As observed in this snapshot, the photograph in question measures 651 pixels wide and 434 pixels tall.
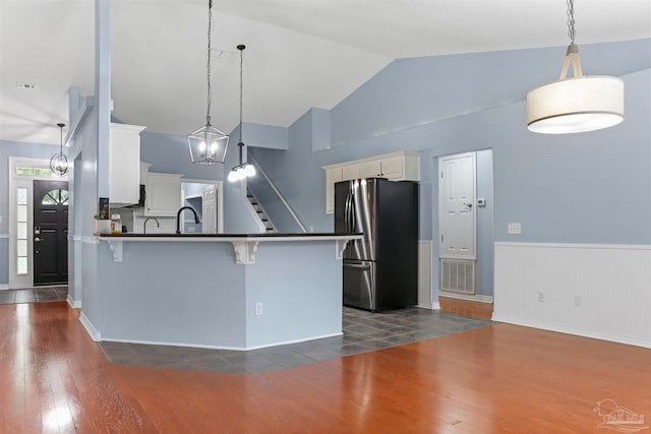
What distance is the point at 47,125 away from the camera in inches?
310

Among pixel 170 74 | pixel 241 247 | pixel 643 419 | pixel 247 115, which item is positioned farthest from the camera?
pixel 247 115

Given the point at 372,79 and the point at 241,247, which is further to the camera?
the point at 372,79

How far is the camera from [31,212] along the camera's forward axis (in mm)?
8562

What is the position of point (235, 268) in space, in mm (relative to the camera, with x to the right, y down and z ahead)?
(-814, 469, 4062)

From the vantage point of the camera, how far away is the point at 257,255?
13.5 ft

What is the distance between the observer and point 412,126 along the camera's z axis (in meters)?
6.63

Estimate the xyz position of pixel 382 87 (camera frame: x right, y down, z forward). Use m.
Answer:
(0.92, -2.07, 7.20)

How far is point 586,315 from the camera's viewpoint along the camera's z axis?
461 cm

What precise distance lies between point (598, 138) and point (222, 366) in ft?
13.7

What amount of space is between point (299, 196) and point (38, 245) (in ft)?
16.7

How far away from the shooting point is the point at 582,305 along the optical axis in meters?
4.63

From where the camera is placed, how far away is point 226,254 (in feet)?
13.4

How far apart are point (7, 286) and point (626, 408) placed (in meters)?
9.58

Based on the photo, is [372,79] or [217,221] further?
[217,221]

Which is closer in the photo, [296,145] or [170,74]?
[170,74]

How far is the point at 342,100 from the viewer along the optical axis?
8039mm

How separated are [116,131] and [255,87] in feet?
9.35

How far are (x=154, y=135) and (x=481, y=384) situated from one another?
771cm

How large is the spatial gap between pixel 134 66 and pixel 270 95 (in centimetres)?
219

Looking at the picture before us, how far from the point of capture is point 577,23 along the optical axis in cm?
416

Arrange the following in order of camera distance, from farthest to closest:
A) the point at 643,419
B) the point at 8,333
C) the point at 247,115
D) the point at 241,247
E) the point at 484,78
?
the point at 247,115
the point at 484,78
the point at 8,333
the point at 241,247
the point at 643,419

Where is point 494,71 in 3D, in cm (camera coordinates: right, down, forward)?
(213, -183, 566)
